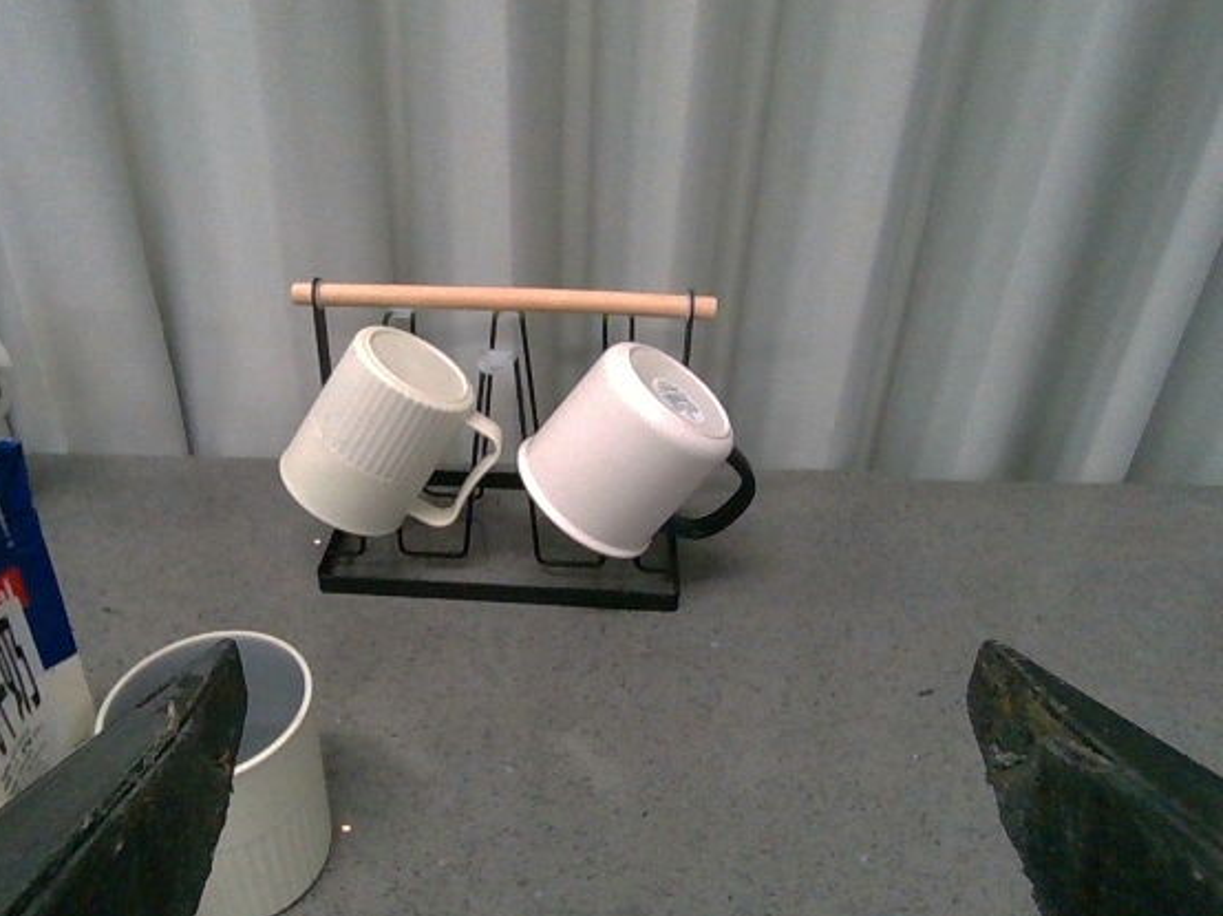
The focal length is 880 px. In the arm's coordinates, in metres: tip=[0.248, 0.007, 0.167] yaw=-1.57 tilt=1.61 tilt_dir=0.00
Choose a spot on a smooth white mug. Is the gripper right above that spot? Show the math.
Smooth white mug: pixel (625, 451)
Spot straight below the gripper: below the image
Gap right in the image ≈ 0.043 m
Gap up in the image ≈ 0.326 m
Image right, in the arm's axes = (cos(yaw), sin(yaw)) = (cos(-1.57), sin(-1.57)) = (0.001, -1.000)
Image up, in the arm's axes = (-sin(yaw), cos(yaw)) = (1.000, 0.001)
Move = gap right × image right + gap up × image up = 0.043 × (0.001, -1.000) + 0.326 × (1.000, 0.001) = (0.326, -0.043) m
Target = tip + move = (0.248, 0.007) + (0.326, -0.043) = (0.574, -0.036) m
Length of the move = √(0.326² + (-0.043)²) = 0.329 m
Lined up (within 0.02 m)? 0.329 ≥ 0.02, so no
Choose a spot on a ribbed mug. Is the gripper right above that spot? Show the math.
Ribbed mug: pixel (378, 433)
Spot straight below the gripper: below the image
Gap right in the image ≈ -0.087 m
Gap up in the image ≈ 0.345 m
Image right, in the arm's axes = (cos(yaw), sin(yaw)) = (cos(-1.57), sin(-1.57)) = (0.001, -1.000)
Image up, in the arm's axes = (-sin(yaw), cos(yaw)) = (1.000, 0.001)
Move = gap right × image right + gap up × image up = -0.087 × (0.001, -1.000) + 0.345 × (1.000, 0.001) = (0.345, 0.087) m
Target = tip + move = (0.248, 0.007) + (0.345, 0.087) = (0.593, 0.094) m
Length of the move = √(0.345² + 0.087²) = 0.356 m
Lined up (within 0.02 m)? 0.356 ≥ 0.02, so no
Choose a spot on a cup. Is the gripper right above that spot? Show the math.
Cup: pixel (277, 826)
Spot straight below the gripper: below the image
Gap right in the image ≈ -0.107 m
Gap up in the image ≈ 0.157 m
Image right, in the arm's axes = (cos(yaw), sin(yaw)) = (cos(-1.57), sin(-1.57)) = (0.001, -1.000)
Image up, in the arm's axes = (-sin(yaw), cos(yaw)) = (1.000, 0.001)
Move = gap right × image right + gap up × image up = -0.107 × (0.001, -1.000) + 0.157 × (1.000, 0.001) = (0.157, 0.107) m
Target = tip + move = (0.248, 0.007) + (0.157, 0.107) = (0.405, 0.114) m
Length of the move = √(0.157² + 0.107²) = 0.190 m
Lined up (within 0.02 m)? 0.190 ≥ 0.02, so no
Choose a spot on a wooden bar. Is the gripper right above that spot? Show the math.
Wooden bar: pixel (497, 301)
Spot straight below the gripper: below the image
Gap right in the image ≈ -0.023 m
Gap up in the image ≈ 0.422 m
Image right, in the arm's axes = (cos(yaw), sin(yaw)) = (cos(-1.57), sin(-1.57)) = (0.001, -1.000)
Image up, in the arm's axes = (-sin(yaw), cos(yaw)) = (1.000, 0.001)
Move = gap right × image right + gap up × image up = -0.023 × (0.001, -1.000) + 0.422 × (1.000, 0.001) = (0.422, 0.023) m
Target = tip + move = (0.248, 0.007) + (0.422, 0.023) = (0.670, 0.030) m
Length of the move = √(0.422² + 0.023²) = 0.423 m
Lined up (within 0.02 m)? 0.423 ≥ 0.02, so no
